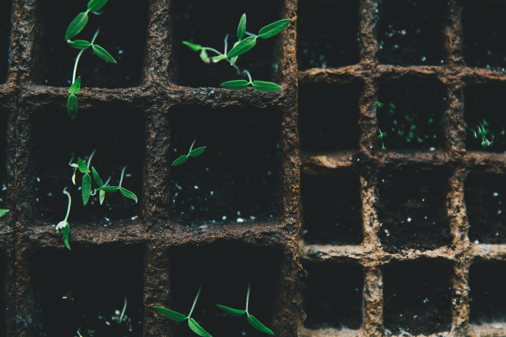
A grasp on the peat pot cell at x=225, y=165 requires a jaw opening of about 4.5cm.
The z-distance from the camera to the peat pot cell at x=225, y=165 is 13.6cm.
